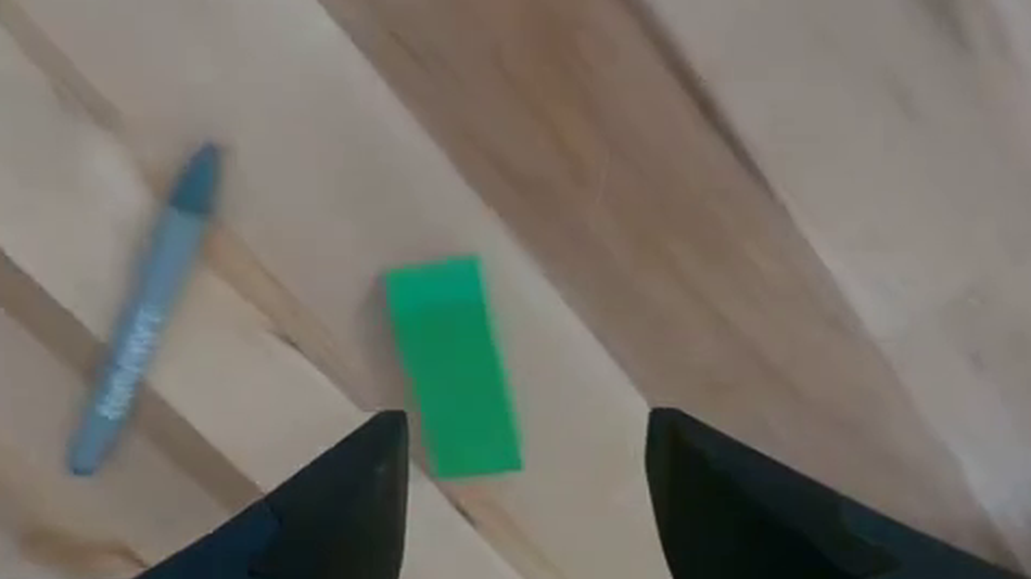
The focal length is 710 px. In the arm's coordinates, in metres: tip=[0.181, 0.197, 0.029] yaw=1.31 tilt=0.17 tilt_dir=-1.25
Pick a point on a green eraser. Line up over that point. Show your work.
Green eraser: pixel (450, 367)
Where the gripper would land: (548, 326)
Offset right in the picture: about -0.020 m
Offset up in the picture: about -0.011 m
Picture right, in the arm's axes = (cos(yaw), sin(yaw)) = (cos(1.31), sin(1.31)) = (0.258, 0.966)
Picture up, in the arm's axes = (-sin(yaw), cos(yaw)) = (-0.966, 0.258)
Move = offset right * picture right + offset up * picture up = -0.020 * (0.258, 0.966) + (-0.011) * (-0.966, 0.258) = (0.005, -0.022) m
New position = tip + move = (0.181, 0.197) + (0.005, -0.022) = (0.186, 0.175) m
Length of the move = sqrt(0.005^2 + (-0.022)^2) = 0.023 m
Lined up already (within 0.02 m)? 0.023 >= 0.02, so no
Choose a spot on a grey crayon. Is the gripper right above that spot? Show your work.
Grey crayon: pixel (144, 339)
Where the gripper would land: (548, 326)
Offset right in the picture: about -0.087 m
Offset up in the picture: about -0.008 m
Picture right, in the arm's axes = (cos(yaw), sin(yaw)) = (cos(1.31), sin(1.31)) = (0.258, 0.966)
Picture up, in the arm's axes = (-sin(yaw), cos(yaw)) = (-0.966, 0.258)
Move = offset right * picture right + offset up * picture up = -0.087 * (0.258, 0.966) + (-0.008) * (-0.966, 0.258) = (-0.015, -0.086) m
New position = tip + move = (0.181, 0.197) + (-0.015, -0.086) = (0.166, 0.111) m
Length of the move = sqrt((-0.015)^2 + (-0.086)^2) = 0.087 m
Lined up (within 0.02 m)? 0.087 >= 0.02, so no
